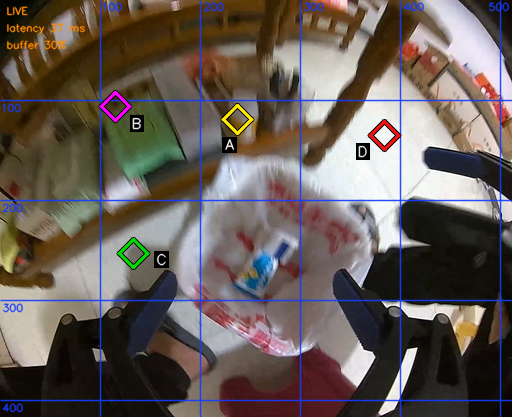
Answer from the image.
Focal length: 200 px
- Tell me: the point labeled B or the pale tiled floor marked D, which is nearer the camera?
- the point labeled B
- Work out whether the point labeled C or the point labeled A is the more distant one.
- the point labeled C
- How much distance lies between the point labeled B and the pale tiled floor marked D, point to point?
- 94.6 centimeters
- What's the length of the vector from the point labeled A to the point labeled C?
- 39.7 centimeters
